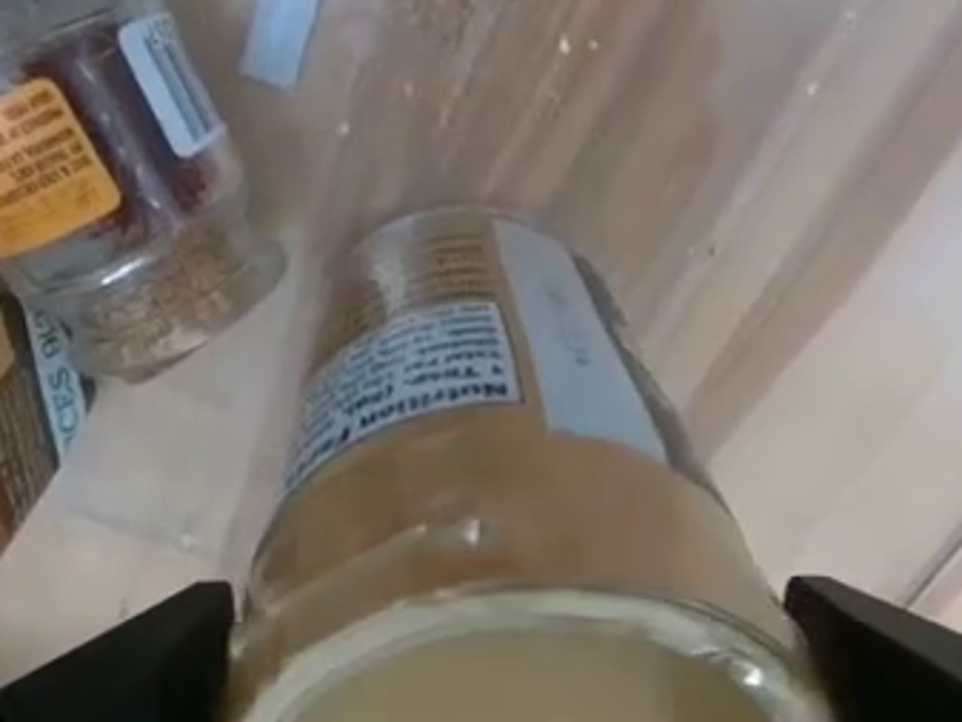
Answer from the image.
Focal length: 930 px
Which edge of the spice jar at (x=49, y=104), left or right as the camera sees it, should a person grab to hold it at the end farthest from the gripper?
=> left
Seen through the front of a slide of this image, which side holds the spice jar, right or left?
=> left
